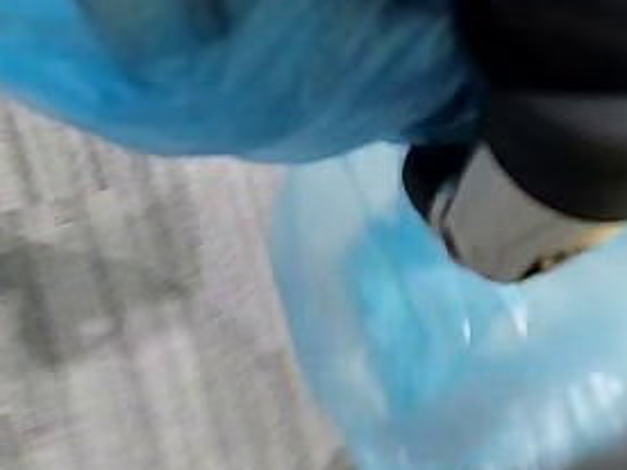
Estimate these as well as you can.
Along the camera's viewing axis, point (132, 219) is 22.2 in out.
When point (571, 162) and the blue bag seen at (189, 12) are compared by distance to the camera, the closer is point (571, 162).
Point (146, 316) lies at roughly 22.1 in from the camera.
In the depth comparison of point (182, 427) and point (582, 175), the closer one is point (582, 175).
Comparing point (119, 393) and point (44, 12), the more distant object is point (119, 393).
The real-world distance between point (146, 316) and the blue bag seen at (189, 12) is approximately 19.6 in.
